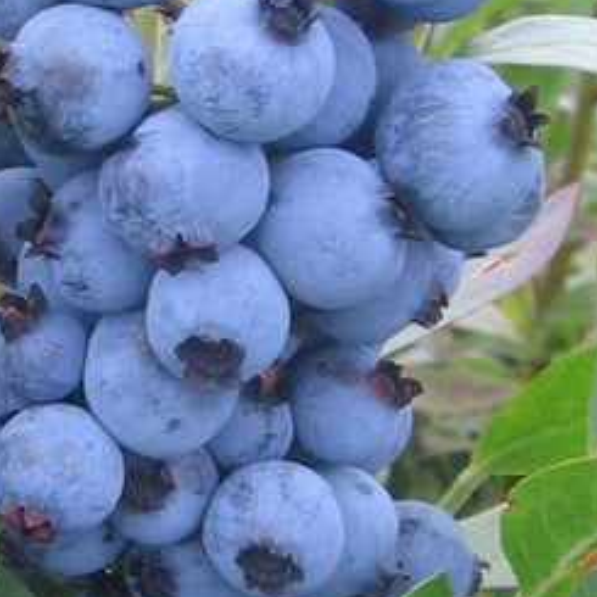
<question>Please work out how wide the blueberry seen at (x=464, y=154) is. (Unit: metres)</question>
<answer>0.012 m</answer>
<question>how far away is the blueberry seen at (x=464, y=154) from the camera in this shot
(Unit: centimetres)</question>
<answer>17.3 cm</answer>
